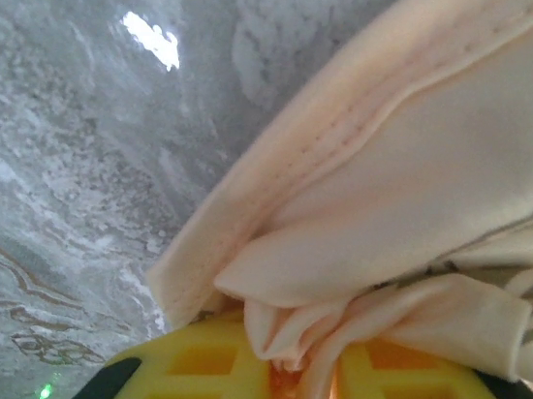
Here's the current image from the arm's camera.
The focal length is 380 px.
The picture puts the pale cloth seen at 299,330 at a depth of 7 cm.
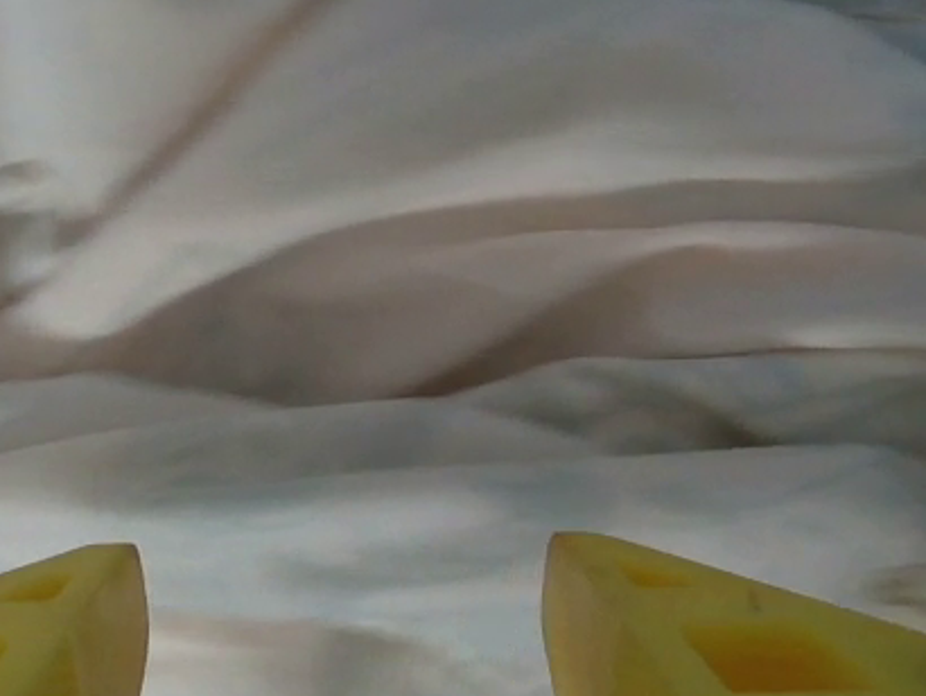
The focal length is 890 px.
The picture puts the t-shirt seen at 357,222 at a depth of 16 cm.
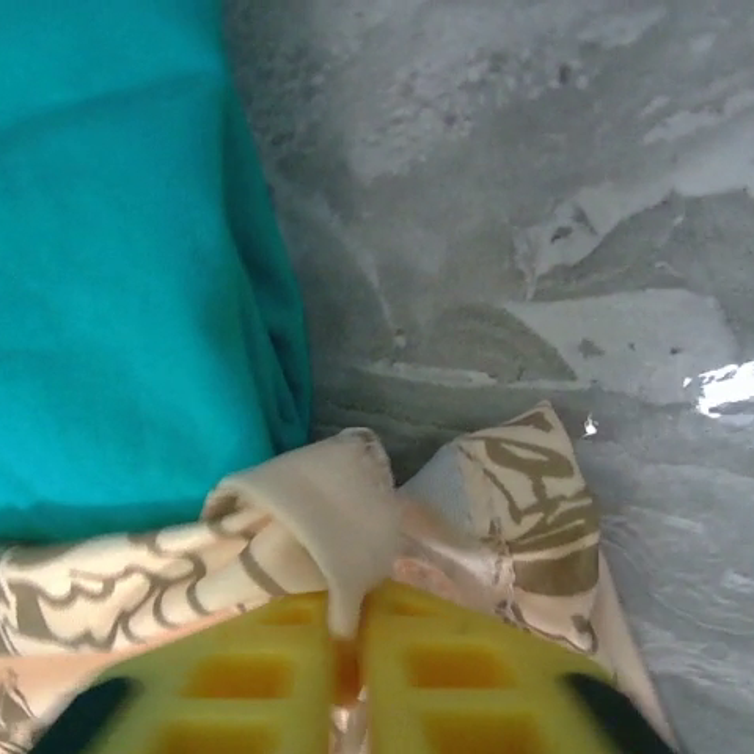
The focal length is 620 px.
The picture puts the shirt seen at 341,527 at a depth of 9 cm.
